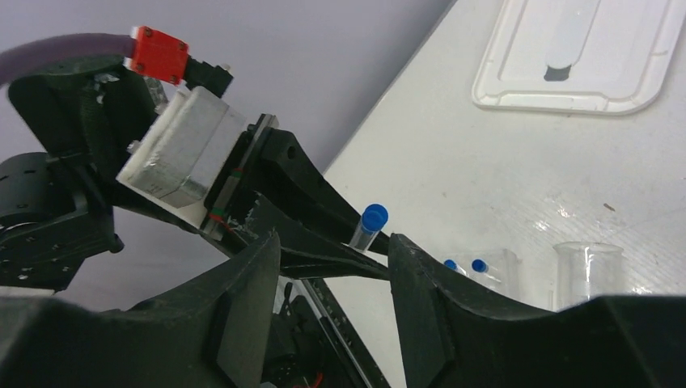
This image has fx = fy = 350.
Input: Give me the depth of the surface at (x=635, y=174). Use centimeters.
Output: 37.2
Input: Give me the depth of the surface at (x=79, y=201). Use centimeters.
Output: 21.2
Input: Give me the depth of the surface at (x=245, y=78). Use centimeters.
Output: 55.7
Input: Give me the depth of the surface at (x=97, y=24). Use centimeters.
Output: 42.7
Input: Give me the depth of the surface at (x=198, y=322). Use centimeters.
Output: 6.2
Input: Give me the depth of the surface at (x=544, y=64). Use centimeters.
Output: 46.9
